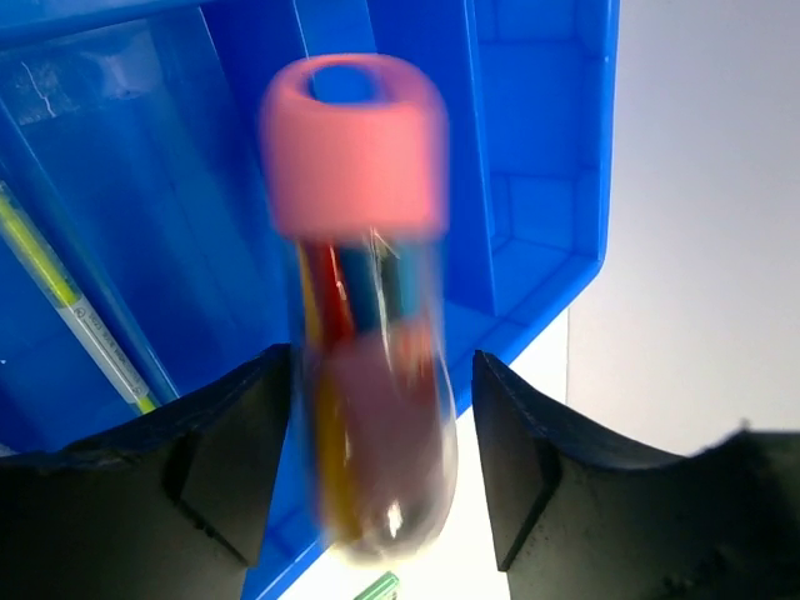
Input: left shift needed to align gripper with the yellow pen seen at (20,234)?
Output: Yes.
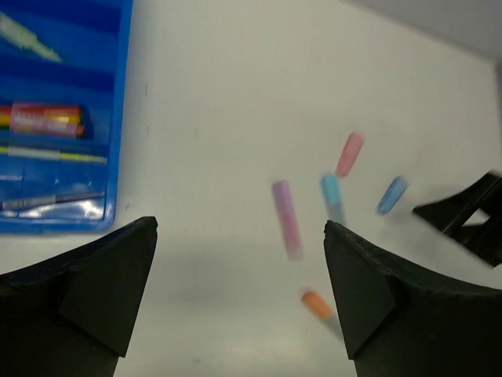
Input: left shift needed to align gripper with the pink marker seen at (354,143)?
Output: No.
